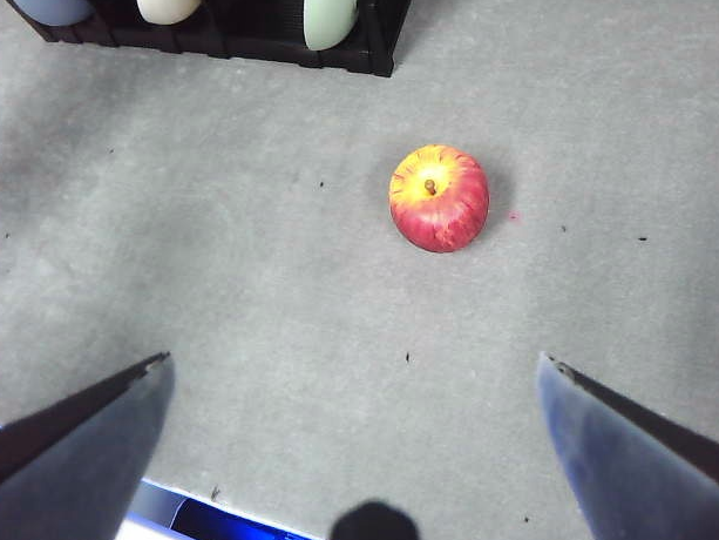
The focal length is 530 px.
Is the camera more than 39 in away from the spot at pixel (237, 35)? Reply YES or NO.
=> NO
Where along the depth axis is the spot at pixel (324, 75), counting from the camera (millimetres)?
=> Maybe 487 mm.
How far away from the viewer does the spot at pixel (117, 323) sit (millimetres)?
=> Looks like 434 mm.
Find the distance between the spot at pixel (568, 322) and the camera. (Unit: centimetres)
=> Looks like 36.2 cm.
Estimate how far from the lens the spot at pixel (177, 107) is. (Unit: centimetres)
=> The depth is 51.0 cm.
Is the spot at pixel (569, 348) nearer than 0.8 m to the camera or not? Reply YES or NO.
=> YES
